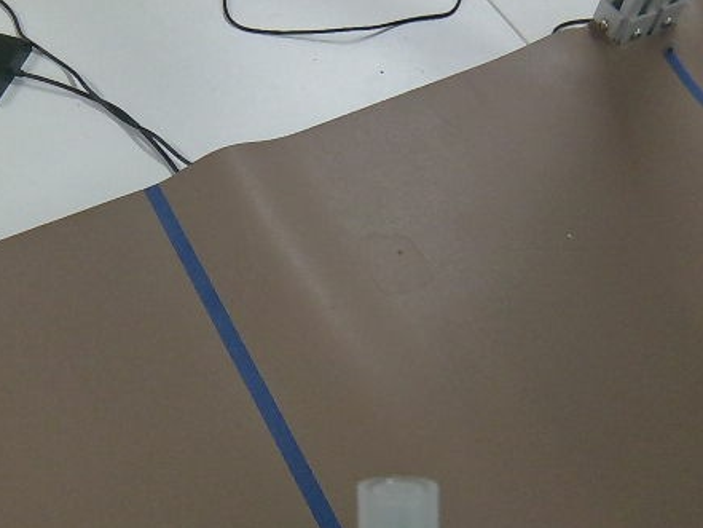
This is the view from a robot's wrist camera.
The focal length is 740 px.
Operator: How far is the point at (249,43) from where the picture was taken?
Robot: Approximately 71.1cm.
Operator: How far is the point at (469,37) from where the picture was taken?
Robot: Approximately 73.8cm.
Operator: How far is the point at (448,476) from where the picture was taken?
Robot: Approximately 39.9cm.
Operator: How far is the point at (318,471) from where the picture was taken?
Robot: Approximately 39.5cm.
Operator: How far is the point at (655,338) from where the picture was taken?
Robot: Approximately 45.5cm.
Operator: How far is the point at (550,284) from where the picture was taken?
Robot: Approximately 46.9cm.
